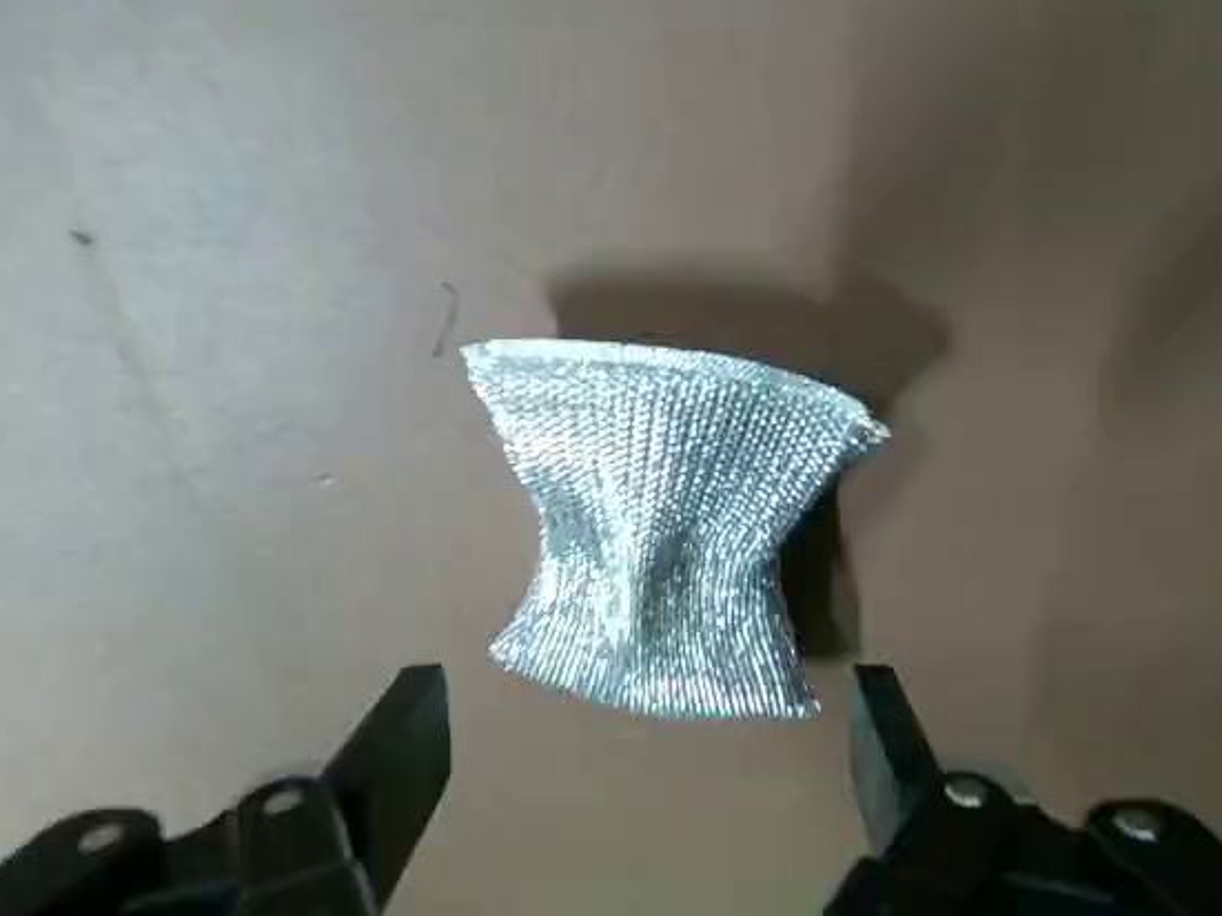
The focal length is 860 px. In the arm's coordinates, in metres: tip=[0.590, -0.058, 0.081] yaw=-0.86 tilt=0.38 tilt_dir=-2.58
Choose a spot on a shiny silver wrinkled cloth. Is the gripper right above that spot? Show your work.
Shiny silver wrinkled cloth: pixel (670, 466)
Spot straight below the gripper: (677, 526)
Error right in the image ≈ -0.001 m
Error up in the image ≈ 0.018 m
Image right, in the arm's axes = (cos(yaw), sin(yaw)) = (cos(-0.86), sin(-0.86)) = (0.652, -0.758)
Image up, in the arm's axes = (-sin(yaw), cos(yaw)) = (0.758, 0.652)
Move = error right * image right + error up * image up = -0.001 * (0.652, -0.758) + 0.018 * (0.758, 0.652) = (0.013, 0.012) m
New position = tip + move = (0.590, -0.058) + (0.013, 0.012) = (0.603, -0.046) m
Distance to move = sqrt(0.013^2 + 0.012^2) = 0.018 m
Lined up (within 0.02 m)? 0.018 < 0.02, so yes
